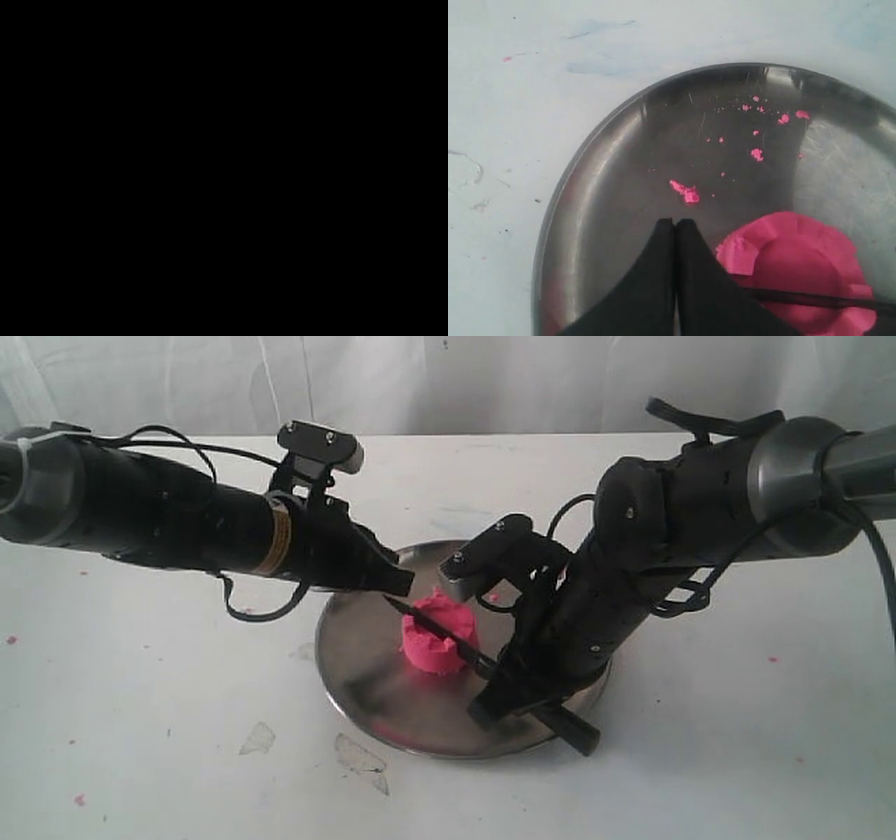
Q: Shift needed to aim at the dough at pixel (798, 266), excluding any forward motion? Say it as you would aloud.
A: Right by five centimetres, down by three centimetres.
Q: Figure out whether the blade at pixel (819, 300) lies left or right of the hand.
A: Right.
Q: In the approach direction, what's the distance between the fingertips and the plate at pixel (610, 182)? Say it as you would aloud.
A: Seven centimetres.
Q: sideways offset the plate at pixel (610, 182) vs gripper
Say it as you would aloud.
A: Left by four centimetres.
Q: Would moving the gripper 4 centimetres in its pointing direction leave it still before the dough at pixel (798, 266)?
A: No.
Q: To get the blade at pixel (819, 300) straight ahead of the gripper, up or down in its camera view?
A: Down.
